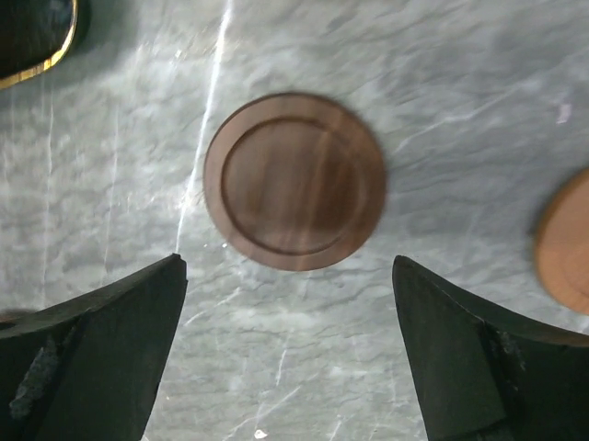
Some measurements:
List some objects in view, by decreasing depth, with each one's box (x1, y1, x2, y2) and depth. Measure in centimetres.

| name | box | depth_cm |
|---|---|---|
| dark brown wooden coaster | [535, 170, 589, 314] | 17.8 |
| dark brown wooden coaster | [203, 93, 387, 271] | 17.4 |

